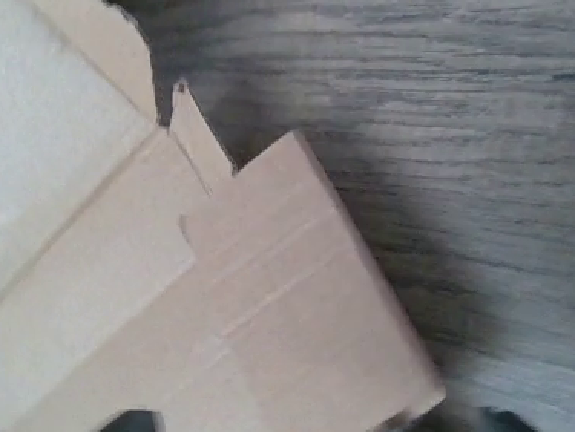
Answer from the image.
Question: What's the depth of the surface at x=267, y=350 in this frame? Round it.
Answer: 0.17 meters

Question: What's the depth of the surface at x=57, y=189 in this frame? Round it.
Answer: 0.25 meters

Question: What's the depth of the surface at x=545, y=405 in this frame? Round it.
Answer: 0.15 meters

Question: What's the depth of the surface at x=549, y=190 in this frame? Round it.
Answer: 0.16 meters

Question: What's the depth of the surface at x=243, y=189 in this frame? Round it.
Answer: 0.18 meters

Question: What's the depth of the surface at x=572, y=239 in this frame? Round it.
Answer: 0.15 meters

